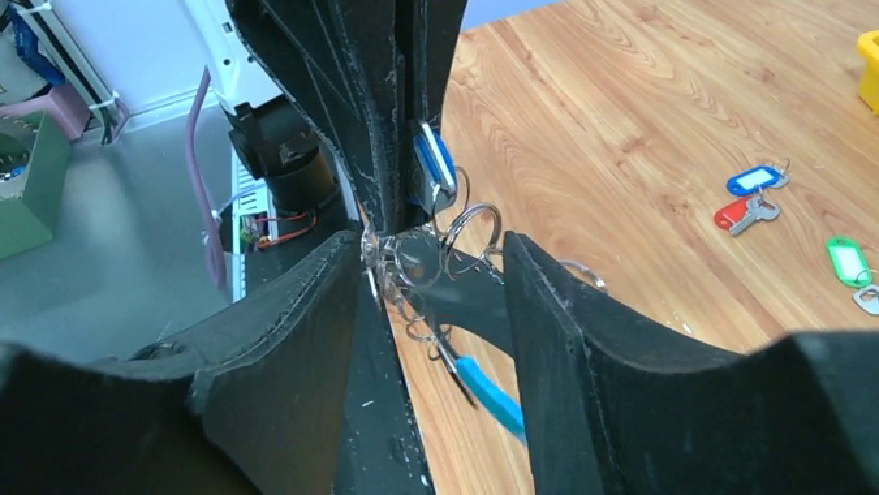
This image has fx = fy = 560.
Question: If the red-tagged key located at (732, 214) were pushed a little toward the left edge of the frame, would it get farther from the centre?
Answer: No.

Question: To measure how far the green-tagged key located at (847, 257) is from the gripper, holding the tape's zero end at the green-tagged key located at (847, 257), which way would the tape run as seen from the camera, right or left?
Answer: Left.

